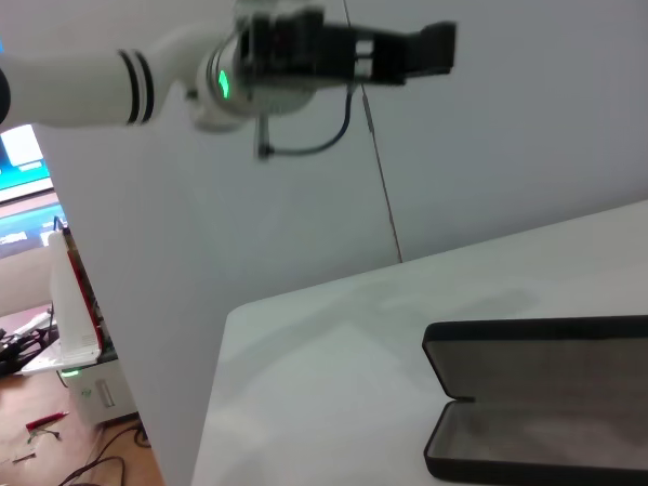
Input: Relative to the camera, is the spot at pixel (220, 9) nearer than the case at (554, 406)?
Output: nope
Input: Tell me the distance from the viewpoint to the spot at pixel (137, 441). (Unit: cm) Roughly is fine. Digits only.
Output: 196
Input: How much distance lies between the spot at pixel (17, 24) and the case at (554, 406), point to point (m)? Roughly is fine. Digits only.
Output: 0.65
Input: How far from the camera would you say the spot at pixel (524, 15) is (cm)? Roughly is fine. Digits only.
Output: 74
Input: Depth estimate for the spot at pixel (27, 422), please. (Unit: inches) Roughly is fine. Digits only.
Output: 90
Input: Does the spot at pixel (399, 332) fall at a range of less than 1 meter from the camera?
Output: yep
